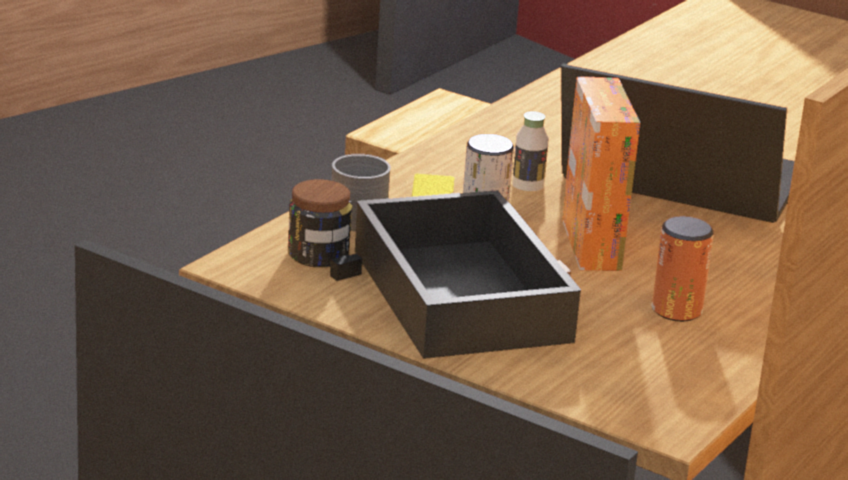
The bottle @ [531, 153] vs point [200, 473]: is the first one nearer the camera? No.
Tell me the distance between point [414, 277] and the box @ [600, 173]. 0.32 metres.
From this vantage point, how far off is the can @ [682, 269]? 2.50 metres.
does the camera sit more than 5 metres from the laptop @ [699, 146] No.
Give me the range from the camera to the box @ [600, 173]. 2.59 metres.
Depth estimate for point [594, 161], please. 2.58 metres.
